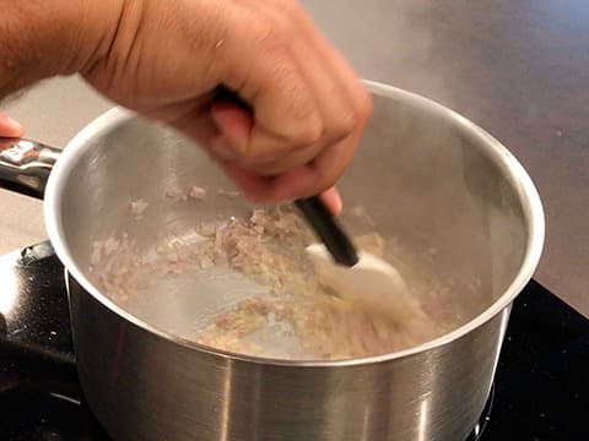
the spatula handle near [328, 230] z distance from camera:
60 cm
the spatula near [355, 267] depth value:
67 cm
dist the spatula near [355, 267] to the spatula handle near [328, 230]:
7 cm
